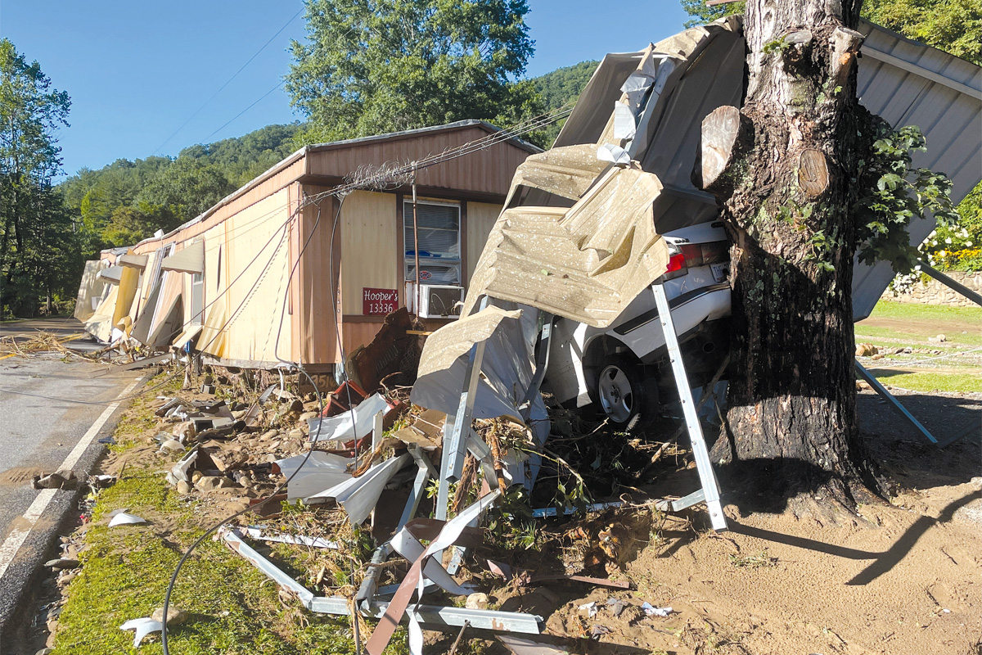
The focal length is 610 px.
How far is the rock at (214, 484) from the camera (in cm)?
554.7
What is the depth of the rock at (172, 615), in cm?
326.6
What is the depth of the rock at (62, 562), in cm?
413.7
